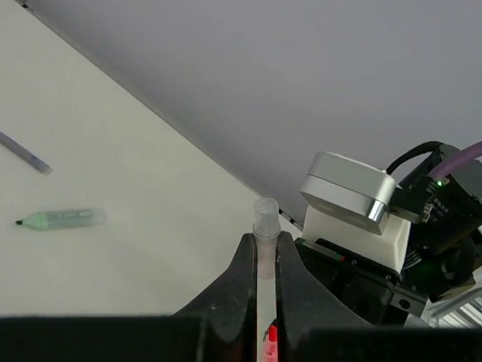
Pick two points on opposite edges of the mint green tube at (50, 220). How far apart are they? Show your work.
Physical span: about 10.5 cm
Edges: (15, 223), (105, 216)
Span in pixels = sqrt((105 - 15)^2 + (223 - 216)^2) = 90 px
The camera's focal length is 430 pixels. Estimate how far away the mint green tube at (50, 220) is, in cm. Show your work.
Depth = focal length * physical span / span in pixels = 430 * 10.5 / 90 = 50.2 cm
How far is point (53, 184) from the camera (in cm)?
55.0
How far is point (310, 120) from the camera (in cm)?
74.4
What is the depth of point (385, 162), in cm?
73.6
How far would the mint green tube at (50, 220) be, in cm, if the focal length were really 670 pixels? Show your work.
Depth = focal length * physical span / span in pixels = 670 * 10.5 / 90 = 78.2 cm
